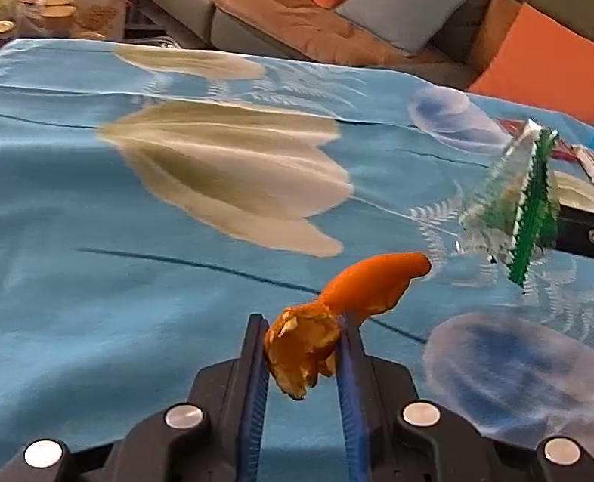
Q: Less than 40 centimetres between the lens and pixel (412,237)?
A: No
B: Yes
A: B
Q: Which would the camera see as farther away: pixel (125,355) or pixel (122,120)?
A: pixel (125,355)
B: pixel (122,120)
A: B
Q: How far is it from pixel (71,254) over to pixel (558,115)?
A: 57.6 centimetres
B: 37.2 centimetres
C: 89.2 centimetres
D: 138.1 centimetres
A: A
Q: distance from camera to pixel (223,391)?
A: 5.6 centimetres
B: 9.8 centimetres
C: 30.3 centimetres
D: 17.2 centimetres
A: B
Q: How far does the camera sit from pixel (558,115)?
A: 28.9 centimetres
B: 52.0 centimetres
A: B
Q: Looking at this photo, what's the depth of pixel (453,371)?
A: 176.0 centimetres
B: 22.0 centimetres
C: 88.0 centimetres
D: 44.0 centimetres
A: B
